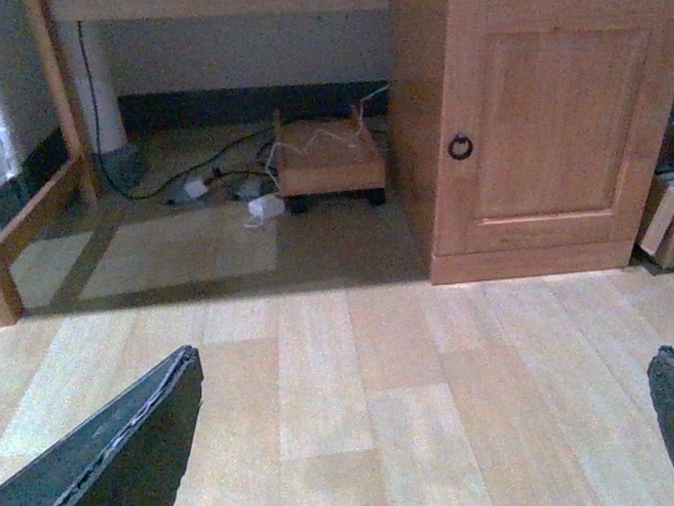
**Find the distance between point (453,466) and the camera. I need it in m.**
Its depth is about 0.716 m.

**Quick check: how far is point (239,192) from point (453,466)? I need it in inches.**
Roughly 35.8 in.

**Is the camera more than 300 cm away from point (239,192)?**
no

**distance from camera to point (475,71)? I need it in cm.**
The camera is 86.8 cm from point (475,71).

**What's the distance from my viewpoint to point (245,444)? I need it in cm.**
About 76.8 cm from the camera.

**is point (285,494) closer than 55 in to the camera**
yes

